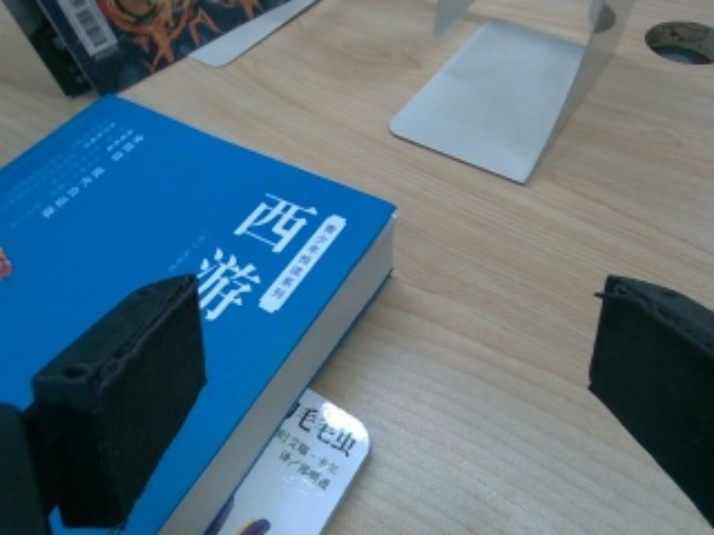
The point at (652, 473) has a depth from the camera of 0.165 m.
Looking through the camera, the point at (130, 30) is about 0.311 m away.
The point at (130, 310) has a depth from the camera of 0.080 m.
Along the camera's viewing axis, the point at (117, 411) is 0.065 m out.
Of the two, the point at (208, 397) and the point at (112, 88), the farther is the point at (112, 88).
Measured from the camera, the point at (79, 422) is 0.062 m away.
